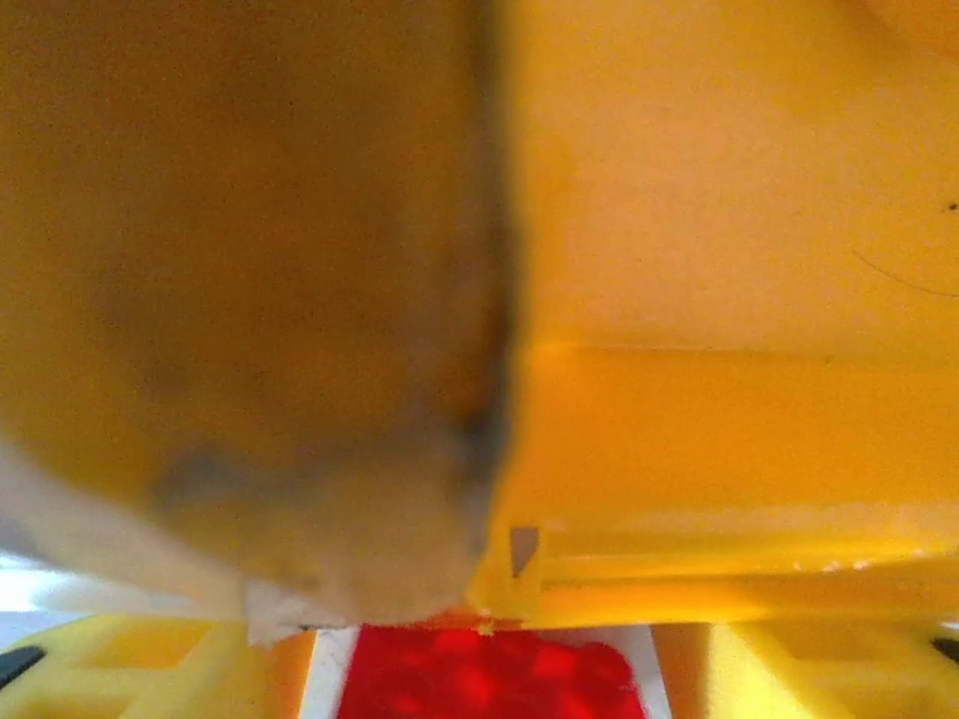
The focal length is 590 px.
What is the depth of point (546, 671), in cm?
9.5
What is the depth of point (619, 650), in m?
0.10
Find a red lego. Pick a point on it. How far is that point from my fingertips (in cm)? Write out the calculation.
Where the fingertips would meet: at (481, 583), depth ≈ 9.3 cm
Red lego: at (480, 674), depth ≈ 9.4 cm
Ahead = object depth − fingertip depth = 9.4 − 9.3 = 0.1 cm
Right of the fingertips ≈ 0.0 cm
Down from the fingertips ≈ 1.5 cm
Distance = √(ahead² + right² + down²) = √(0.1² + 0.0² + 1.5²) = 1.5 cm
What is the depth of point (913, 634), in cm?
6.3
